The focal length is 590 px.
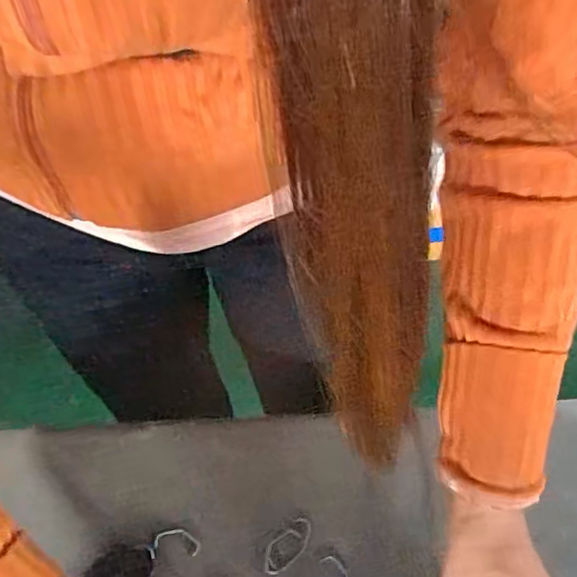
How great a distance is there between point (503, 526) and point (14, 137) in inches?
12.83

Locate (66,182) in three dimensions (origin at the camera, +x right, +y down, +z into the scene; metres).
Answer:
(-0.118, -0.052, 0.378)

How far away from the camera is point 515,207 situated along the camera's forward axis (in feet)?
0.928

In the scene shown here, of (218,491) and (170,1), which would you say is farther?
(218,491)

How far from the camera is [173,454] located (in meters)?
0.457

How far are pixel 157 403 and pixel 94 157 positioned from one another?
400mm

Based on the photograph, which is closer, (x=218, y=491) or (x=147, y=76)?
(x=147, y=76)

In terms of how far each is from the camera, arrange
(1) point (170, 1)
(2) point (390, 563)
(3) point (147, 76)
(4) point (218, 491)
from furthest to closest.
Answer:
(4) point (218, 491), (2) point (390, 563), (3) point (147, 76), (1) point (170, 1)

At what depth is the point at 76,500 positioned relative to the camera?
439mm

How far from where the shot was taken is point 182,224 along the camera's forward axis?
0.406 metres

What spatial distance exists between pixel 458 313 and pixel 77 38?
195 millimetres

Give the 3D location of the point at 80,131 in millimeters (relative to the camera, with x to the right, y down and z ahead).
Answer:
(-101, -74, 351)

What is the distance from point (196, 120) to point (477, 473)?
23.6cm

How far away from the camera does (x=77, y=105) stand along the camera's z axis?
34.2 centimetres

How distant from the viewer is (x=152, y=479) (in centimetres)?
44.6

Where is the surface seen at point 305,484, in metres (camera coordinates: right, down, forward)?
(0.014, 0.147, 0.425)

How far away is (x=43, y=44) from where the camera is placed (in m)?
0.224

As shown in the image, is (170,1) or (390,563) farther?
(390,563)

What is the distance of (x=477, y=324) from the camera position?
293 mm

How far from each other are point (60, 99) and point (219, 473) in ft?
0.833

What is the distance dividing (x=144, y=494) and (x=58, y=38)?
1.039 feet

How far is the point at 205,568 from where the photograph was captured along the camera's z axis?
0.393 m

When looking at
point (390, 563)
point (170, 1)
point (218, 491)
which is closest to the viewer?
point (170, 1)
